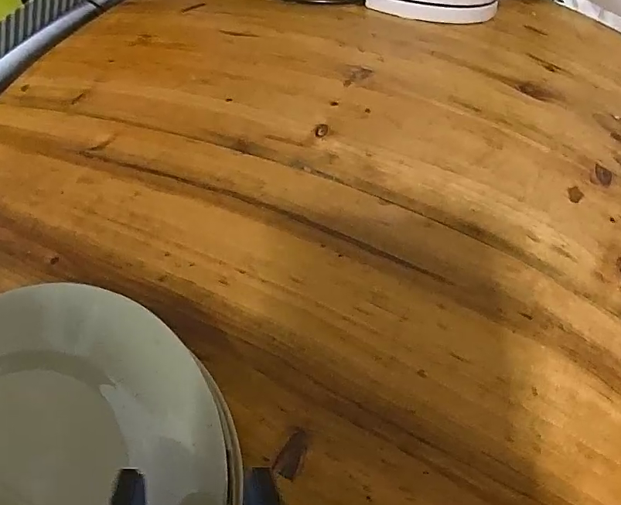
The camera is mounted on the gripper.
How much distance lies between the surface at [247, 104] and the surface at [493, 109], point to point? Report lengths in centimetres. Just the number.
15.0
Find out if the surface at [527, 168] is farther than 60 cm from the camera
no
Depth estimate for the surface at [536, 172], please. Report lengths in centimetres. Just the number.
24.0
